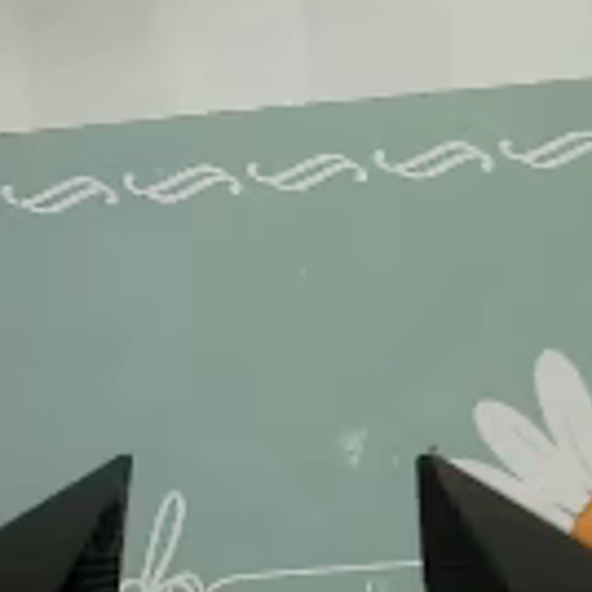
> Please give distance of point (284, 466) from point (148, 307). Use meters. A rough figure will do.
0.06
> Point (470, 143) is less than 0.1 m from camera, true?
no
> So how far away from us is point (170, 19) in this picture (meters)? A rough figure will do.
0.28
> Any idea how far point (470, 143) is from point (307, 444) (meters)? A rough figure will do.
0.10
